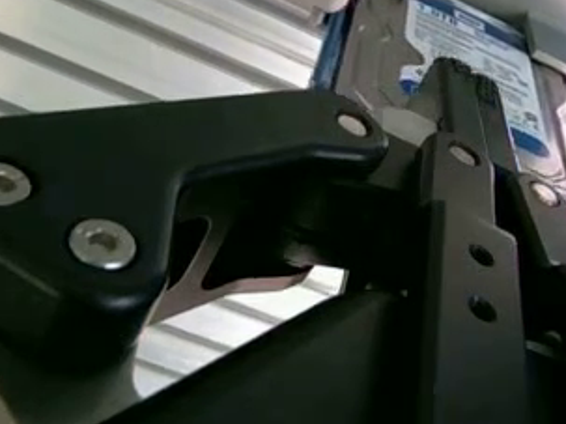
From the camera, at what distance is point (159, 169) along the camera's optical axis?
9.0 centimetres

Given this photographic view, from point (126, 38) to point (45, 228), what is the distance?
1.068 ft

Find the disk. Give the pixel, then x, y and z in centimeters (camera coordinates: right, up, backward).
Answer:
(523, 90), at (9.4, 4.7, -27.7)

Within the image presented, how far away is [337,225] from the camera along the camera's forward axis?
0.367 feet

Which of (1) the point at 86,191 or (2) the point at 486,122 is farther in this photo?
(2) the point at 486,122

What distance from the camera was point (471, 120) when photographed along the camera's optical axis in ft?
0.441

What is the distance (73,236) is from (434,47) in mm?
220

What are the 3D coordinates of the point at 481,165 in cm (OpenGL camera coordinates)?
(3.2, 0.8, -11.7)

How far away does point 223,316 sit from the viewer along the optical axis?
1.611 feet

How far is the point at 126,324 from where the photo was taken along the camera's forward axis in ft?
0.250

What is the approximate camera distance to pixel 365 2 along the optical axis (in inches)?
11.10

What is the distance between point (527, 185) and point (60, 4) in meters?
0.317

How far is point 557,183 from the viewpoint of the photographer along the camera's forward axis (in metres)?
0.231

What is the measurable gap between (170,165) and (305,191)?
0.024m

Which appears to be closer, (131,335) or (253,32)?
(131,335)

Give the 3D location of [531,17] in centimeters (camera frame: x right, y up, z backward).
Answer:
(11.6, 9.1, -32.8)

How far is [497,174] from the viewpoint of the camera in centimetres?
12.3

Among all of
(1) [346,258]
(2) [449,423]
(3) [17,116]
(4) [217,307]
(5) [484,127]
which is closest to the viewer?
(2) [449,423]
